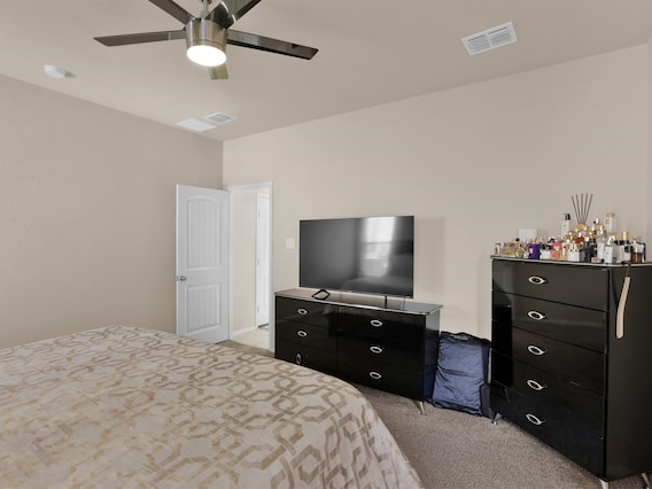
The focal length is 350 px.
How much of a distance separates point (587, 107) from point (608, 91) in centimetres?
15

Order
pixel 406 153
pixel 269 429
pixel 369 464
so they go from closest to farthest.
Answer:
pixel 269 429 → pixel 369 464 → pixel 406 153

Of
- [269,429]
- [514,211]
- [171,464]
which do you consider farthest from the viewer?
[514,211]

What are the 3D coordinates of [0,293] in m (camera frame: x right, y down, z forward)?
(-2.77, 0.42, 2.90)

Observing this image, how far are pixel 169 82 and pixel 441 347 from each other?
128 inches

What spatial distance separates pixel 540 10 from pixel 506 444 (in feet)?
9.00

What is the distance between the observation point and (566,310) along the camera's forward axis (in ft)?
7.08

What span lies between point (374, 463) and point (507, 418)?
1639 mm

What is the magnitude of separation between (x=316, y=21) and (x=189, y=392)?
2.19 meters

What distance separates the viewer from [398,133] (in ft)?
11.2

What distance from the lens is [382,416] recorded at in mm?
2783

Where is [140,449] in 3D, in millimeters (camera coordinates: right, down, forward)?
(-586, 646, 1086)

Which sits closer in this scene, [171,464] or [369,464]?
[171,464]

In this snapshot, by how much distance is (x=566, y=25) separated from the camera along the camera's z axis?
2.21m

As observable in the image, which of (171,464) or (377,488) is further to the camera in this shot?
(377,488)

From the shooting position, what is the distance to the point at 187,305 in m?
4.24

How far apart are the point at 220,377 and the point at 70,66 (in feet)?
9.03

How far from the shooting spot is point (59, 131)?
3248mm

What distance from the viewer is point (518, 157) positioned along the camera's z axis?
2.85 metres

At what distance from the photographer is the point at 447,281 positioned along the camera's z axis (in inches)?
124

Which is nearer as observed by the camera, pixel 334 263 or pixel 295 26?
pixel 295 26

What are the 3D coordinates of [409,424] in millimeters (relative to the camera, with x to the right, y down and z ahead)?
(624, 1357, 2655)

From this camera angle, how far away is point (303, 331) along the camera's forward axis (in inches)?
136
